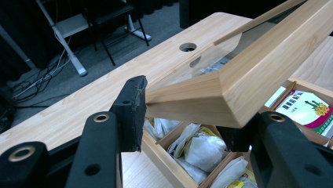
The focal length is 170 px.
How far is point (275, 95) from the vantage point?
0.252 meters

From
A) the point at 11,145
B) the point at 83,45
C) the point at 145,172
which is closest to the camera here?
the point at 145,172

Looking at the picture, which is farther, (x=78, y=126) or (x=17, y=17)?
(x=17, y=17)

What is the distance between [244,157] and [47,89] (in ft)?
6.017

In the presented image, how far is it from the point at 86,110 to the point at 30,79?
1.783 m

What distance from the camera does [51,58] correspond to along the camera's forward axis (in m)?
1.899

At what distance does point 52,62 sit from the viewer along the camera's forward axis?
6.179 ft

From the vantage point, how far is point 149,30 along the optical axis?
83.52 inches

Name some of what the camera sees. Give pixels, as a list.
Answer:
- tea box lid (251, 74)

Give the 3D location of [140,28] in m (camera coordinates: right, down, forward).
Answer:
(-0.325, -0.808, 2.089)

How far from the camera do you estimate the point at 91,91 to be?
16.39 inches

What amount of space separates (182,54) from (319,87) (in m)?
0.307

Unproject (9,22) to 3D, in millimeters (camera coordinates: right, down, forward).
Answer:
(-1381, -628, 1494)

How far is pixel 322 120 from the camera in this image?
0.215 meters

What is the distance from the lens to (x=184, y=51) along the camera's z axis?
1.573 feet

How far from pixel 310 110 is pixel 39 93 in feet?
6.201

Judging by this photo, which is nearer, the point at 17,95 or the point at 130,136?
the point at 130,136

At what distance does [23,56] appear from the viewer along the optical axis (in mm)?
1769
